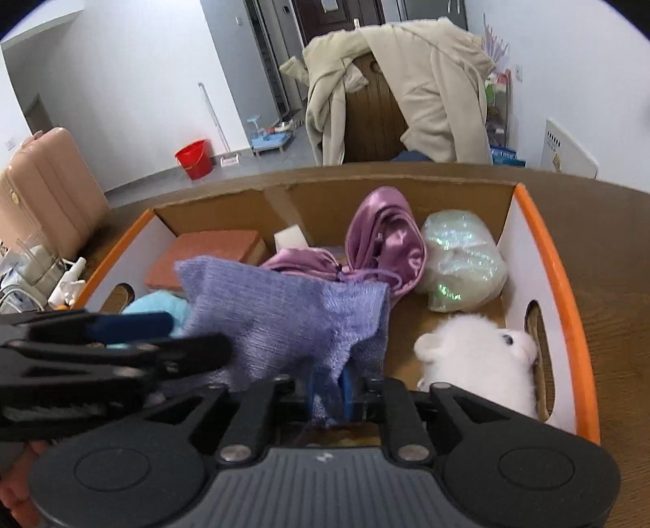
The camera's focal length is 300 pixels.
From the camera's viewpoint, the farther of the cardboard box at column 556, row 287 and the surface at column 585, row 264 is the surface at column 585, row 264.
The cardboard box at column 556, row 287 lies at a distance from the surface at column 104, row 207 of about 65cm.
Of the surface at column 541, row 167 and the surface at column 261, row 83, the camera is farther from the surface at column 261, row 83.
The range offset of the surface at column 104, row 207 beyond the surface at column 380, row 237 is 27cm.
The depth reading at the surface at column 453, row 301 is 17cm.
